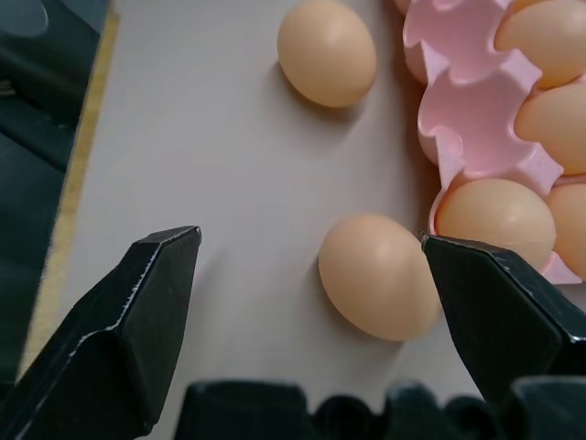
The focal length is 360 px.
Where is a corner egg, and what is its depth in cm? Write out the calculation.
Position in the image: (379, 276)
Endpoints: (355, 215), (397, 340)
Size in the image = √((397 − 355)² + (340 − 215)²) = 132 px
Real size ≈ 4.6 cm
Distance = focal length × real size / size in the image = 360 × 4.6 / 132 = 12.5 cm
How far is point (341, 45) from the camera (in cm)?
14.8
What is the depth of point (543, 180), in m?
0.147
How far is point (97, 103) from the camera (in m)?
0.152
